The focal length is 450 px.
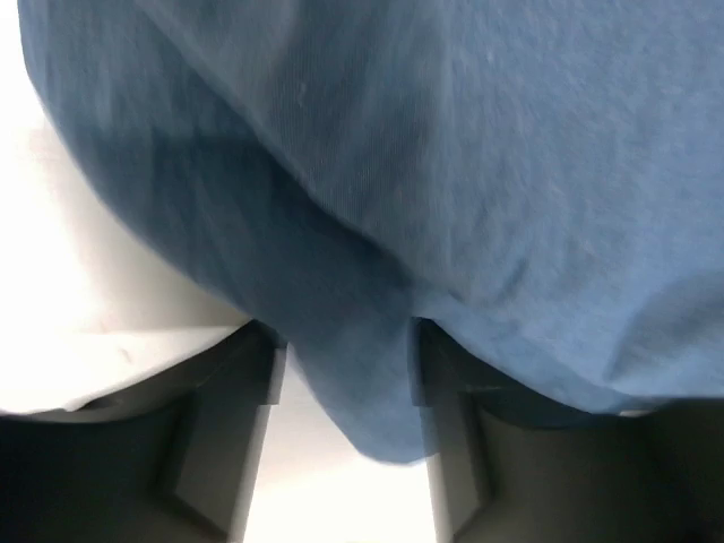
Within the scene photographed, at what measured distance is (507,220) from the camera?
0.450 ft

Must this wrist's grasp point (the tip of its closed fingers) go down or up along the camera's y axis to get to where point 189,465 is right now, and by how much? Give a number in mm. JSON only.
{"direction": "down", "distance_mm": 21}

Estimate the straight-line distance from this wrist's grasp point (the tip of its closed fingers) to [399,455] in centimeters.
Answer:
8.1

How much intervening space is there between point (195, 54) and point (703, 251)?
0.188 metres

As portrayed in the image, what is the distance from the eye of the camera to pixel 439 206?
5.01 inches

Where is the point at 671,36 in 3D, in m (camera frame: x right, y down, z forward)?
(0.086, -0.066, 0.122)

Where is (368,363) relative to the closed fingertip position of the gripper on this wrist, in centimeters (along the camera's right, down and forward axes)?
(0.8, 1.4, 0.4)

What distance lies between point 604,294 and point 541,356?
3.8 centimetres

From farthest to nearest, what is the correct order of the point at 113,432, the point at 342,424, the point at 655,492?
the point at 342,424
the point at 113,432
the point at 655,492

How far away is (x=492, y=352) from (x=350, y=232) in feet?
0.292

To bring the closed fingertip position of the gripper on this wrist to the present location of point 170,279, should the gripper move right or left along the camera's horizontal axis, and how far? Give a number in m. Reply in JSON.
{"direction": "left", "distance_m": 0.049}

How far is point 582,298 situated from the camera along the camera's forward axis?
165mm

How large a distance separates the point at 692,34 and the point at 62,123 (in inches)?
6.41

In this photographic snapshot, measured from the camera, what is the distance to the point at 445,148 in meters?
0.120

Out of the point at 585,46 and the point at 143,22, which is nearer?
the point at 143,22

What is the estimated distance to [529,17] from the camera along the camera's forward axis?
0.112m

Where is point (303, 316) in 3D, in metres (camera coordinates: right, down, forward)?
(-0.018, 0.012, 0.135)

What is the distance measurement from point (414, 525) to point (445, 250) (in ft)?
0.719

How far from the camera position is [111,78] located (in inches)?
3.60

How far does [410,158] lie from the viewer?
11.8cm

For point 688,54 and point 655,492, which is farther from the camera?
point 688,54

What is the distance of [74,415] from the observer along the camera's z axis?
0.209ft

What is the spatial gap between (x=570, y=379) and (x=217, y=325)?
0.157 m

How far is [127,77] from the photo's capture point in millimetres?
92

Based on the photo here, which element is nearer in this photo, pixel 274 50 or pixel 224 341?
pixel 274 50

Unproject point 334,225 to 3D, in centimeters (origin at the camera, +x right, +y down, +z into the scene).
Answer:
(-0.8, -1.4, 12.7)

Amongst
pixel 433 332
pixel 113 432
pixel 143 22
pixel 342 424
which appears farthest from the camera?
pixel 342 424
